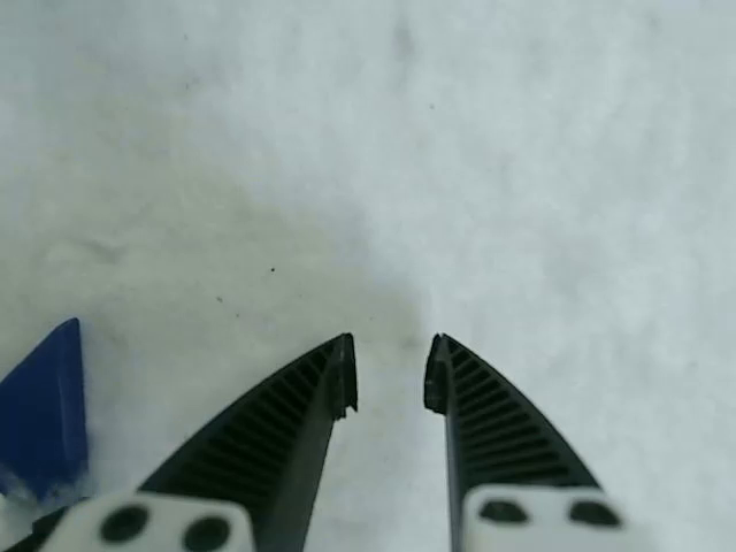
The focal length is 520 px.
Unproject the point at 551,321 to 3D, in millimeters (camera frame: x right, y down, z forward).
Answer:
(42, 11, 128)

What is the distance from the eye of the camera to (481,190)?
0.401 feet

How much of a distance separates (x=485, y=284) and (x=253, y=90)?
7.1 centimetres

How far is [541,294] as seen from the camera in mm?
127

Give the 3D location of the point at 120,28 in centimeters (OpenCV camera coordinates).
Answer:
(-5.9, -5.6, 11.7)

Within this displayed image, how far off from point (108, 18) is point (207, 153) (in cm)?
3.6

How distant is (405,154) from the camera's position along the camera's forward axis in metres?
0.121

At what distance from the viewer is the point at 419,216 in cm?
12.4

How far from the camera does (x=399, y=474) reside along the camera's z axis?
0.138 meters

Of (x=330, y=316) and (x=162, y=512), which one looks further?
(x=330, y=316)

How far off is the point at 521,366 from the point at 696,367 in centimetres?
4.3

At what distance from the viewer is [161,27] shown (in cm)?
11.7

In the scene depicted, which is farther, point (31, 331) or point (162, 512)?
point (31, 331)

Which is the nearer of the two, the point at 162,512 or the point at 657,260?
the point at 162,512

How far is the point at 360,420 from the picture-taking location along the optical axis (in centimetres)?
13.5

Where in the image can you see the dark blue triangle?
[46, 404]

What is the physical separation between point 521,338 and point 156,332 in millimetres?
92

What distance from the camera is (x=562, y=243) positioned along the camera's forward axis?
124mm
